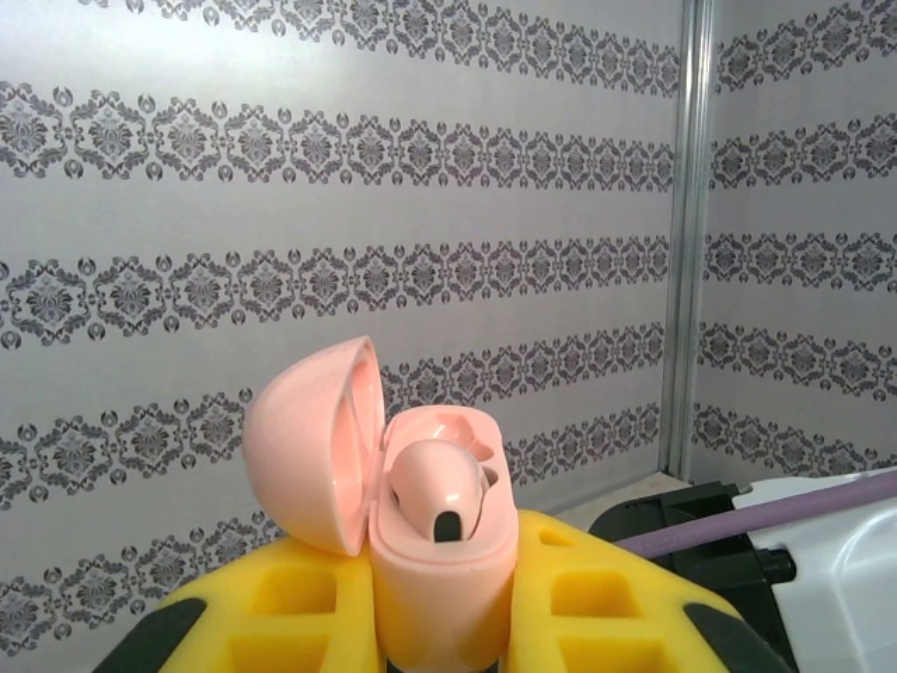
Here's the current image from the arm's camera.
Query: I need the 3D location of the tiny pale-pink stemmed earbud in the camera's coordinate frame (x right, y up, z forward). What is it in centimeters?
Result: (0.0, -1.8, 7.1)
